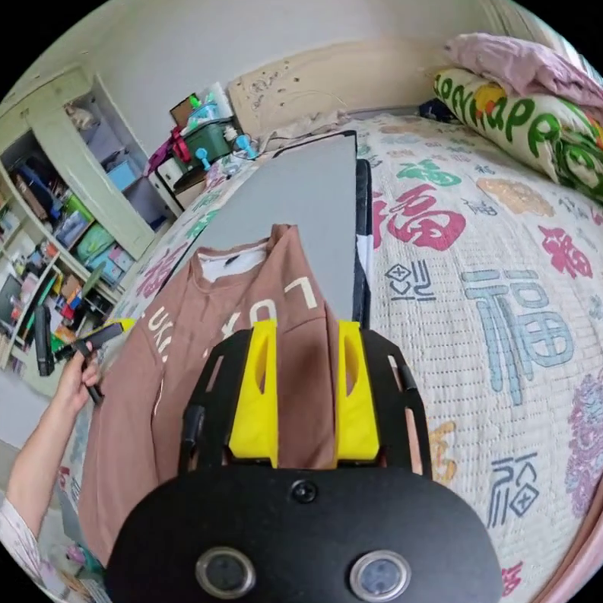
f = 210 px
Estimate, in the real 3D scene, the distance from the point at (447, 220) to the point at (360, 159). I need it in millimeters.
636 millimeters
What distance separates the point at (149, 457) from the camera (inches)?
11.8 inches
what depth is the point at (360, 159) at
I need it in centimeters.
88.8 centimeters
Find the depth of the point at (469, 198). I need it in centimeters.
50.5 centimeters
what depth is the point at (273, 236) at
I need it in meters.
0.550 meters
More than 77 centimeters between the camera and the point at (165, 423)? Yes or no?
no
